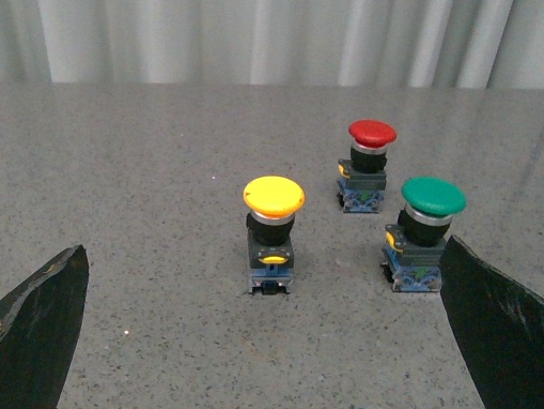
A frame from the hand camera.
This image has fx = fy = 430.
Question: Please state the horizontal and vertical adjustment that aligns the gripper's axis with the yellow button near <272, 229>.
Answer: You'd move 0.025 m to the right and 0.095 m down.

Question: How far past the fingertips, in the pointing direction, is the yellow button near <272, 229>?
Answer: That'd be 0.129 m.

